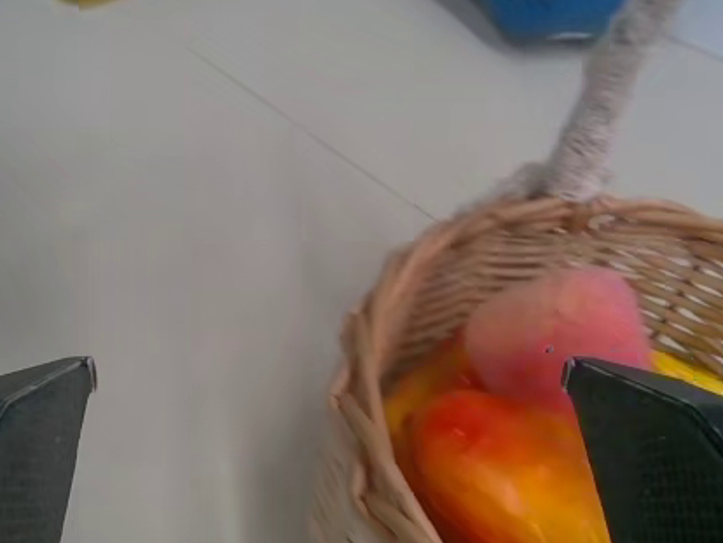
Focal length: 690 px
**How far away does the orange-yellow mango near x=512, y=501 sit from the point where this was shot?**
19.1 centimeters.

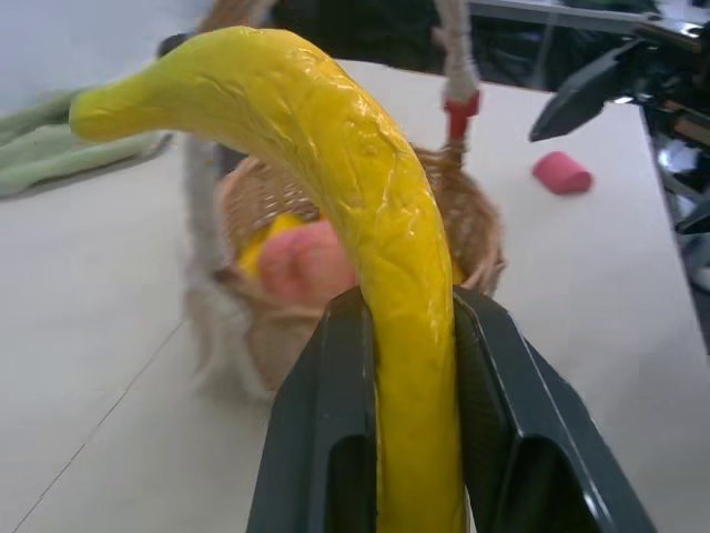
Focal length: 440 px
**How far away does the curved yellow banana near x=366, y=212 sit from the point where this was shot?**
7.9 centimeters.

